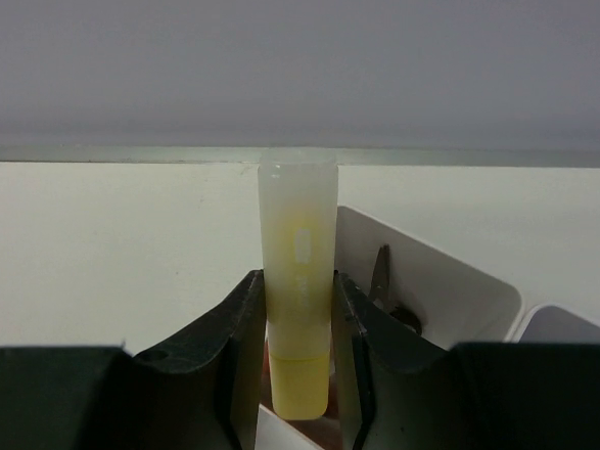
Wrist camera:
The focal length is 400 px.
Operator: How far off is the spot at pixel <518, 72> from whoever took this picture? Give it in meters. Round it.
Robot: Depth: 0.30 meters.
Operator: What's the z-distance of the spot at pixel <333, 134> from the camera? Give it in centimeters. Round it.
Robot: 38 centimeters.
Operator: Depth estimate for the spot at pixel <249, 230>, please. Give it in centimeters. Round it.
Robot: It's roughly 35 centimeters from the lens.
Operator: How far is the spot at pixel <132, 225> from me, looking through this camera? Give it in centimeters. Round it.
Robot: Somewhere near 36 centimeters.
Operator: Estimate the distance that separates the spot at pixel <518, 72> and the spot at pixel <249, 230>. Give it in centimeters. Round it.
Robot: Estimated: 24 centimeters.
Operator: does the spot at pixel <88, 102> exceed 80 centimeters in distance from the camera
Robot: No
